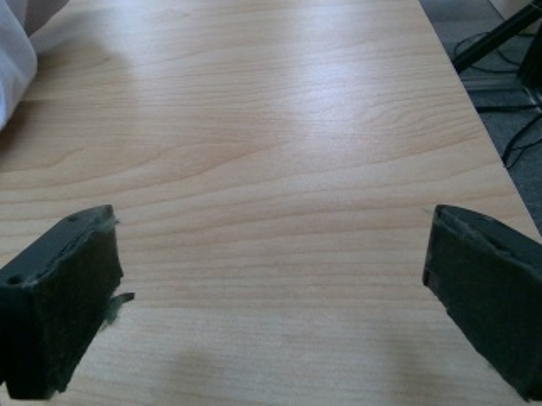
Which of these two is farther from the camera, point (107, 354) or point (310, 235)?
point (310, 235)

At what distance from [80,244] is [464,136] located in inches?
6.38

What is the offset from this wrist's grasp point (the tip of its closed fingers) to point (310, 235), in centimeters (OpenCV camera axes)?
(1.5, 0.6, 2.7)

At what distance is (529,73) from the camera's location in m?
1.222

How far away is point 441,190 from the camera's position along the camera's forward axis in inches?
5.91

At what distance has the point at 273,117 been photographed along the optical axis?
0.617 feet

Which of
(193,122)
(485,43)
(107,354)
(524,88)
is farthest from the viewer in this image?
(524,88)

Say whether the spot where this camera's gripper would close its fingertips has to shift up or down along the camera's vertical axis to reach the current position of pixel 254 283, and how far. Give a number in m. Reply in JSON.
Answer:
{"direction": "down", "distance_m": 0.022}

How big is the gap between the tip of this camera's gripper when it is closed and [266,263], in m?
0.026

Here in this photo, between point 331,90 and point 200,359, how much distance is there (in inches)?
5.90

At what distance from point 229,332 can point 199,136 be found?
10.3 cm

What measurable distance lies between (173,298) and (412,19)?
0.231 m

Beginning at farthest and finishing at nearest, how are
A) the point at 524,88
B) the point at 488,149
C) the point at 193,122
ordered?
1. the point at 524,88
2. the point at 193,122
3. the point at 488,149

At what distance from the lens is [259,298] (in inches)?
4.91

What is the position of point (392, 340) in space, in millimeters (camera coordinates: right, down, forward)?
(36, 41, 113)

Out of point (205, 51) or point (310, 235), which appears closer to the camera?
point (310, 235)

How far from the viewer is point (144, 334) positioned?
4.66 inches

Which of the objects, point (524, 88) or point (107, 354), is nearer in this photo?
point (107, 354)

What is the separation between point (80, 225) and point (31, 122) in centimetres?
16.6

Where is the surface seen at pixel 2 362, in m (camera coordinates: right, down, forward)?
(-0.046, 0.027, 0.059)

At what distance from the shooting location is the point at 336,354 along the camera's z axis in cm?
11.2

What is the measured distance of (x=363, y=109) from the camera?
187 mm

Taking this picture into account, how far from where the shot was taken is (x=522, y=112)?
47.22 inches

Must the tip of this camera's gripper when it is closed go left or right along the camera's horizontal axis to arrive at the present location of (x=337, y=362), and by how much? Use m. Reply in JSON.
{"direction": "right", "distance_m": 0.020}

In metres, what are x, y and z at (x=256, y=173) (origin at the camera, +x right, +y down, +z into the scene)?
(-0.007, -0.013, 0.163)

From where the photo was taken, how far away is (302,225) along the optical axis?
0.143 m

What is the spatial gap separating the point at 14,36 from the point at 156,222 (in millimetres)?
142
